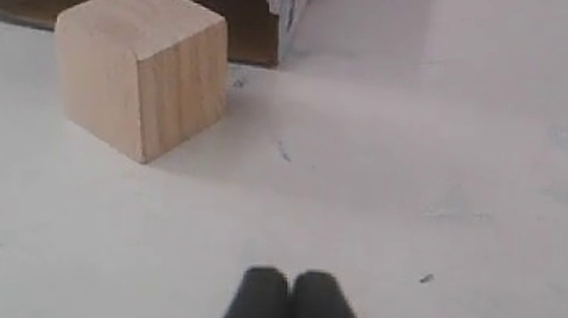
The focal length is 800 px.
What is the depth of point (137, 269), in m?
0.340
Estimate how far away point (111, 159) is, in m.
0.400
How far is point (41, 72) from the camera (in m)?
0.458
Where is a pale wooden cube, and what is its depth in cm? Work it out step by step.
Location: (141, 53)
Endpoints: (59, 71), (226, 71)
Size in pixels = 226 - 59 = 167 px
Actual size ≈ 8.3 cm
Depth = focal length * actual size / size in pixels = 800 * 8.3 / 167 = 39.8 cm
